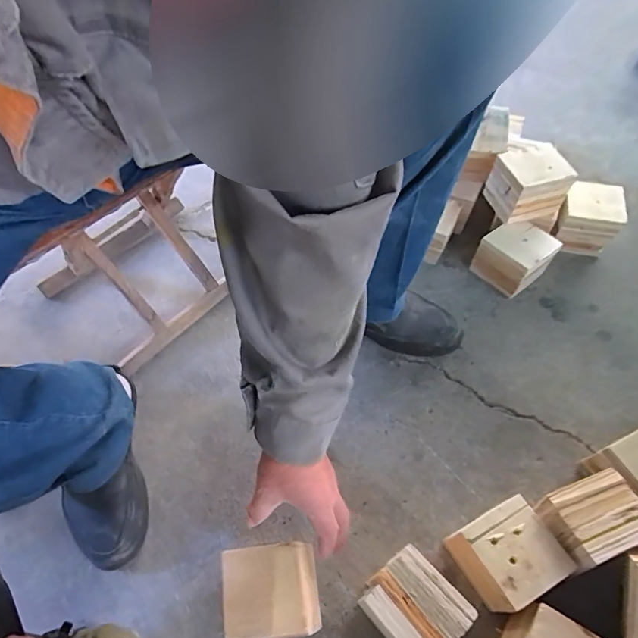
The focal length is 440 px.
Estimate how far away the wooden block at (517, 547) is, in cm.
53.3
